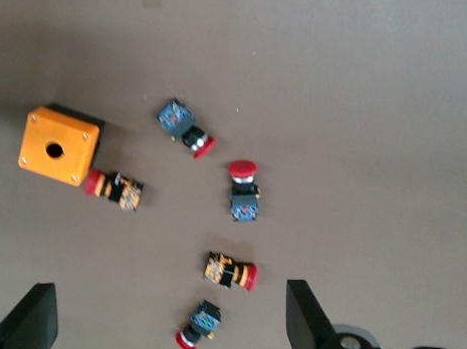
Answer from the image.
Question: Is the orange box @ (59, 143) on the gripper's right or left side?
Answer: Left.

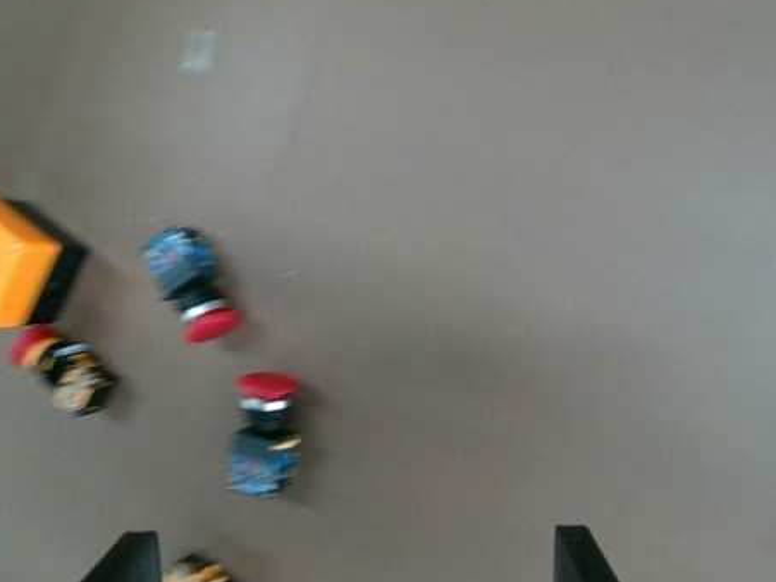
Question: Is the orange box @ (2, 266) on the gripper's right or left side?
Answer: Left.

